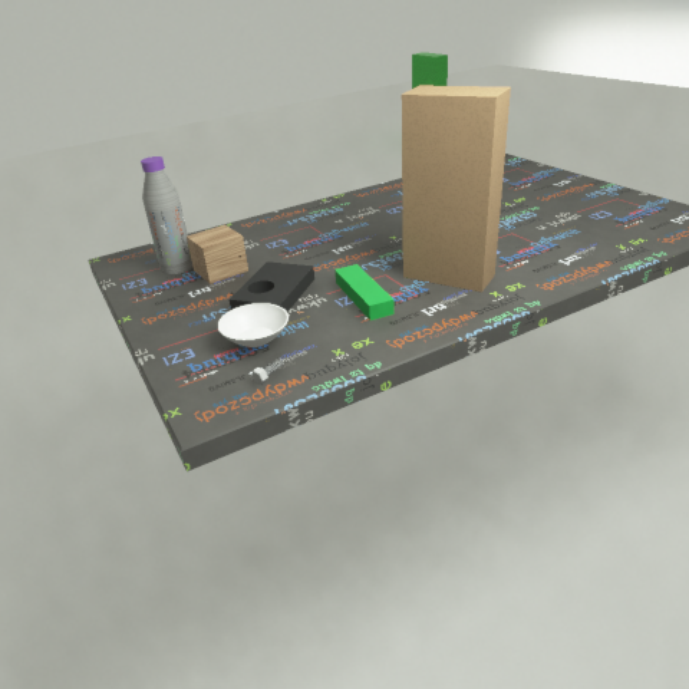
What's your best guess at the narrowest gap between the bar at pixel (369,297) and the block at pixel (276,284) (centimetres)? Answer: about 3 centimetres
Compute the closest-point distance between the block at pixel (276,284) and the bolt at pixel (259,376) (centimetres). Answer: about 10 centimetres
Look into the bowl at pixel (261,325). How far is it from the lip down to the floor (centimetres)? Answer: about 2 centimetres
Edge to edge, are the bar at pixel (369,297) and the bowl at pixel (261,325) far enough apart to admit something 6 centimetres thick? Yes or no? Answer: yes
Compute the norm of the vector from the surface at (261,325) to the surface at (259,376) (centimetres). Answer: about 11 centimetres
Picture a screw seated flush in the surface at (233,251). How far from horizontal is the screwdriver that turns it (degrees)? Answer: about 1°
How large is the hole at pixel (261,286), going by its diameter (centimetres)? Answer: about 4 centimetres
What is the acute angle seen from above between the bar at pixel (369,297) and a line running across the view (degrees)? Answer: about 68°
